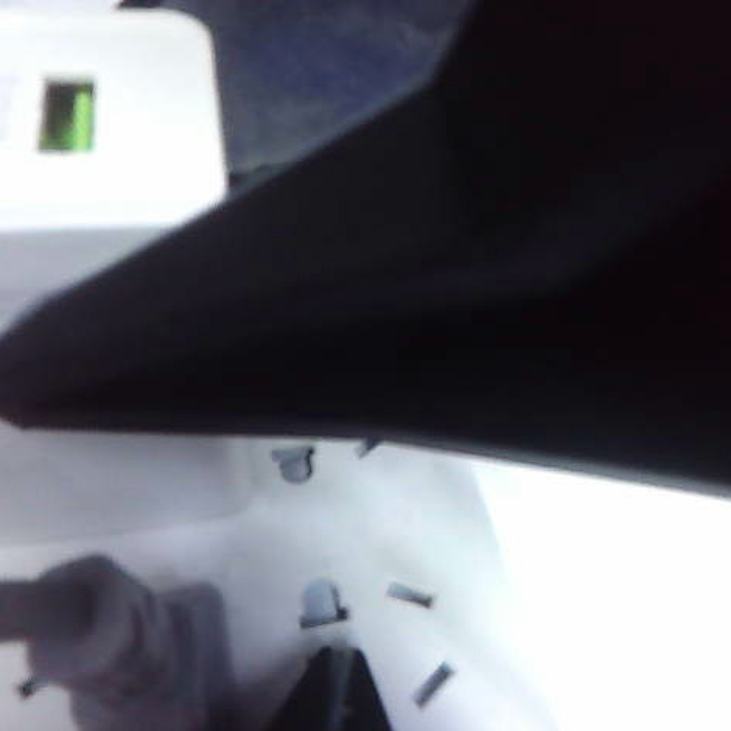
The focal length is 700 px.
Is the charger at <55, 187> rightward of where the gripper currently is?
nope

